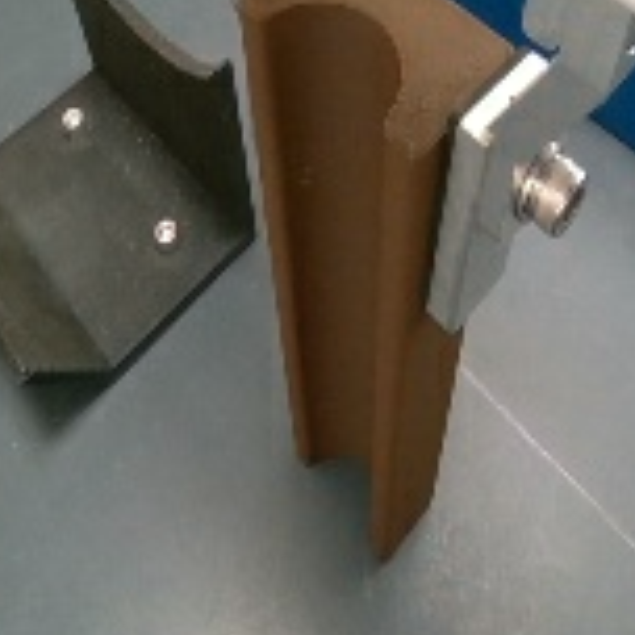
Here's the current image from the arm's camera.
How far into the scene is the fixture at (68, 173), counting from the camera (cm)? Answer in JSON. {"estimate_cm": 30.5}
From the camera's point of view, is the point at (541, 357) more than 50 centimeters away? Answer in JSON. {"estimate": false}
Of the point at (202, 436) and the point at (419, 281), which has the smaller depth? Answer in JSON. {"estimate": "point at (419, 281)"}
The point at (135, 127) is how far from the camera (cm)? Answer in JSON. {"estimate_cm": 31.6}
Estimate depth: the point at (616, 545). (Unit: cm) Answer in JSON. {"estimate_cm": 22.9}
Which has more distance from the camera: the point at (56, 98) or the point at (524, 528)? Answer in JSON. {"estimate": "point at (56, 98)"}
